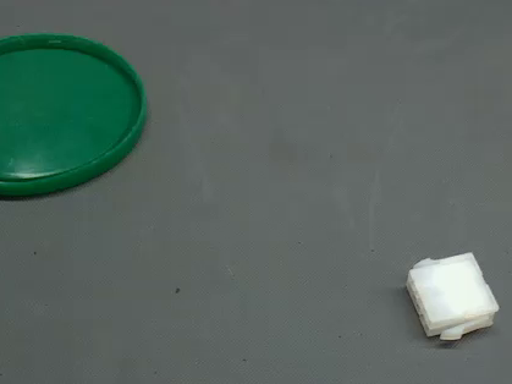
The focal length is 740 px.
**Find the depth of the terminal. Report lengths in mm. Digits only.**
250

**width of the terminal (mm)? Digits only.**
26

